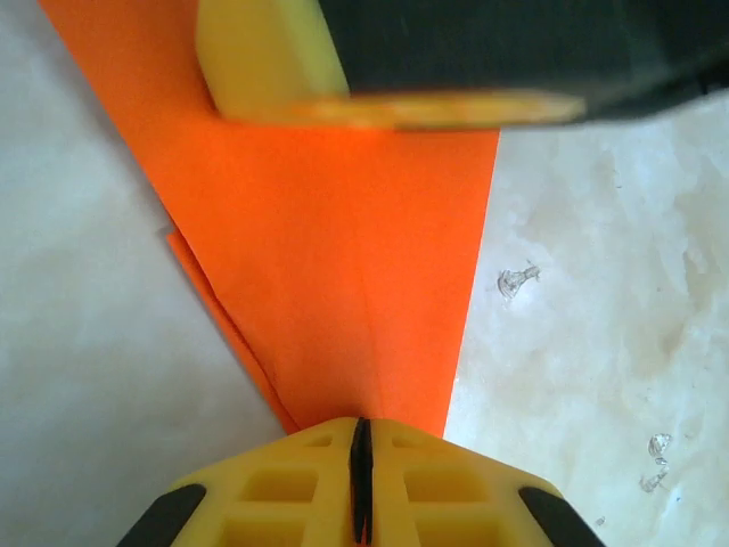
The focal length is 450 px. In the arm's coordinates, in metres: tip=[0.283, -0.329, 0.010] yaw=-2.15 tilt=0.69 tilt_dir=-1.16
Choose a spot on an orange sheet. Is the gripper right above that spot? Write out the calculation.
Orange sheet: at (327, 244)
Going straight down, the gripper lands at: (358, 439)
Gap right in the image: about -0.009 m
Gap up in the image: about 0.041 m
Image right, in the arm's axes = (cos(yaw), sin(yaw)) = (cos(-2.15), sin(-2.15)) = (-0.547, -0.837)
Image up, in the arm's axes = (-sin(yaw), cos(yaw)) = (0.837, -0.547)
Move = gap right * image right + gap up * image up = -0.009 * (-0.547, -0.837) + 0.041 * (0.837, -0.547) = (0.039, -0.015) m
New position = tip + move = (0.283, -0.329) + (0.039, -0.015) = (0.322, -0.344) m
Length of the move = sqrt(0.039^2 + (-0.015)^2) = 0.042 m
Lined up (within 0.02 m)? 0.042 >= 0.02, so no
